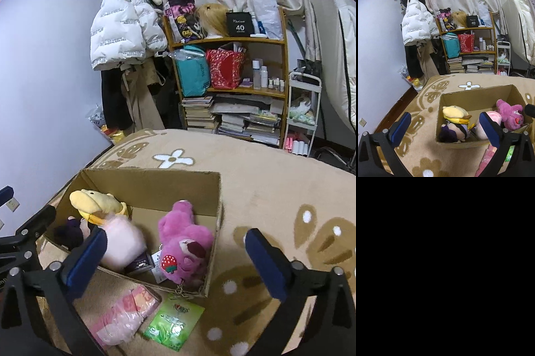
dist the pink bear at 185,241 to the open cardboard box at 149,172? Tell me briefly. Roughly 112 millimetres.
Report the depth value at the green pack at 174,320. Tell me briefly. That's 159 millimetres.
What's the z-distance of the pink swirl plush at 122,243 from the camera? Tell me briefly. 219 millimetres, roughly.
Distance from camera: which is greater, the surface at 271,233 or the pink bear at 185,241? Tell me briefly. That would be the surface at 271,233.
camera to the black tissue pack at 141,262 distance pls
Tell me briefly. Roughly 240 millimetres.
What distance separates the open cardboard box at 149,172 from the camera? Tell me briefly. It's roughly 239 millimetres from the lens.
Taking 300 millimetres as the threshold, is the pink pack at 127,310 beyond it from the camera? Nope
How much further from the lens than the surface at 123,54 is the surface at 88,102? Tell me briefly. Roughly 413 millimetres farther from the camera.
